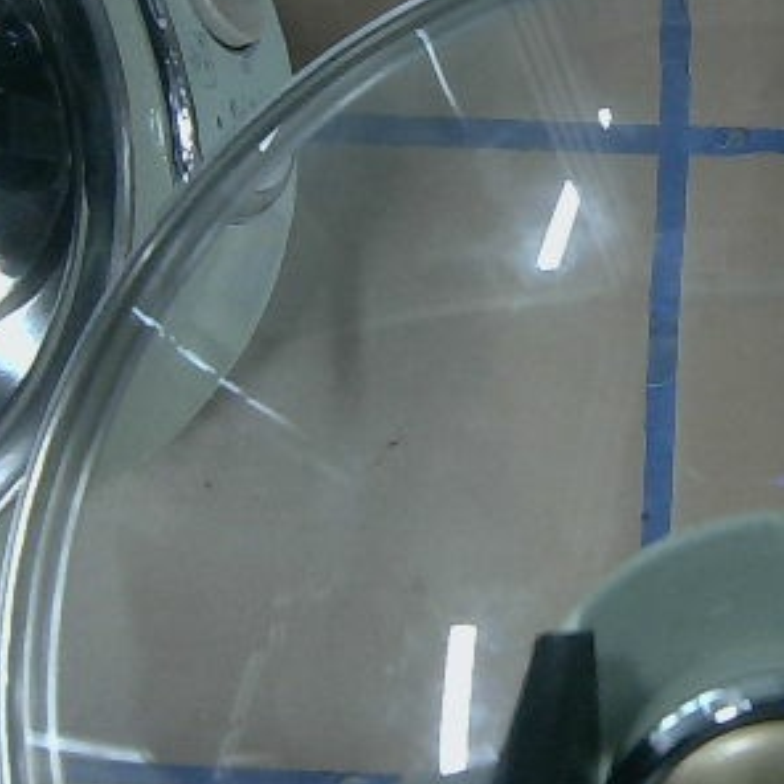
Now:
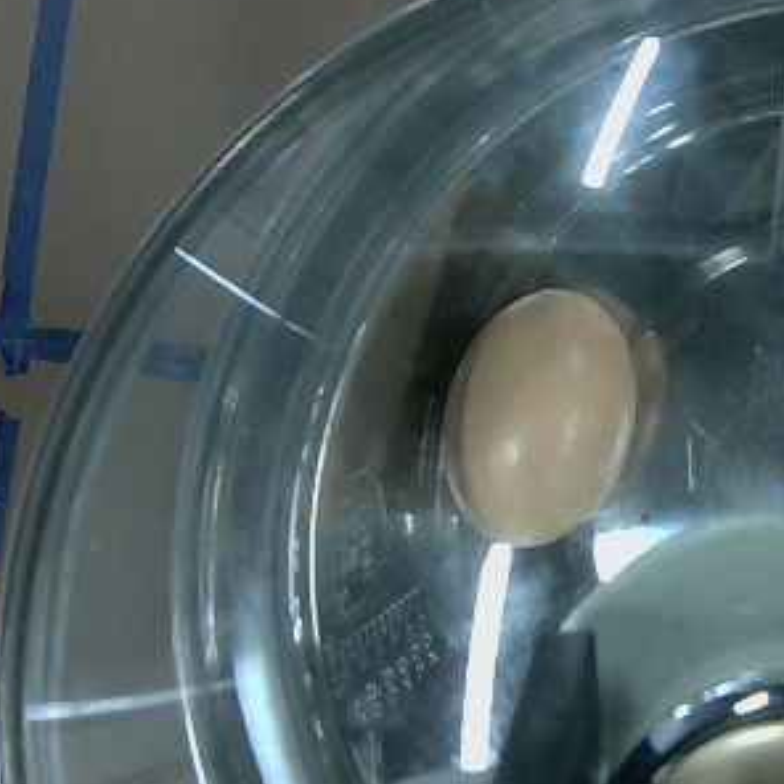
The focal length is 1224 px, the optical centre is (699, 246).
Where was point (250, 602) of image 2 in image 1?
out of view
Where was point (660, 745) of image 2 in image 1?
moved
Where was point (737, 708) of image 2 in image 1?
moved
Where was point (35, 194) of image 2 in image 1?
out of view
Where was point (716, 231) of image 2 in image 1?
out of view
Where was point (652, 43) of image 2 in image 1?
out of view
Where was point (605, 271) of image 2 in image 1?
out of view
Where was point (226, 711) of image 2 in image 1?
out of view
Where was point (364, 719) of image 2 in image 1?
out of view
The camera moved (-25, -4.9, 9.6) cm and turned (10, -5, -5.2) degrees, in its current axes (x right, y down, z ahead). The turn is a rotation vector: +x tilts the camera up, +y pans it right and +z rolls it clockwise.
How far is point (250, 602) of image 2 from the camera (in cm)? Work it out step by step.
Match in image 1: out of view, so can't triangulate
Depth by eye: about 22.2 cm
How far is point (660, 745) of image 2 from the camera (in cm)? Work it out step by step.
Match in image 1: it moved, so can't triangulate
Depth by eye: about 13.5 cm
